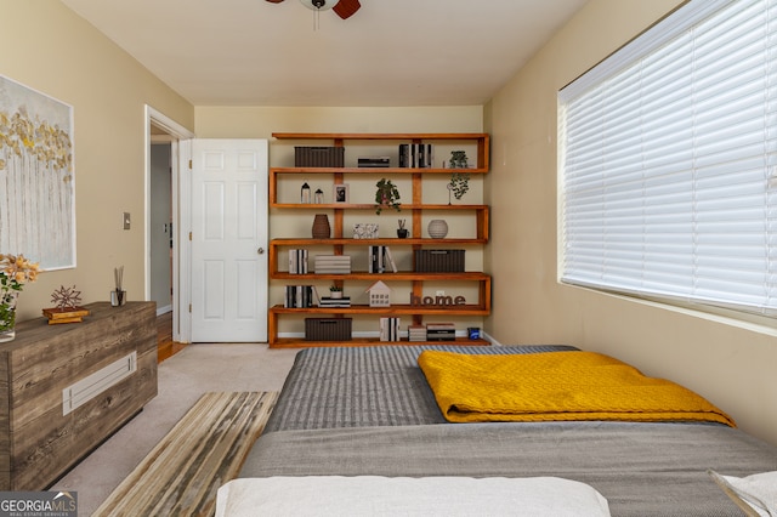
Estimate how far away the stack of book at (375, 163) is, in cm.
491.8
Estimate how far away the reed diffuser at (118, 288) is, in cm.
287.5
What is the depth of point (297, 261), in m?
4.910
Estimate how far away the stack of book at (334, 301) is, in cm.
488.7
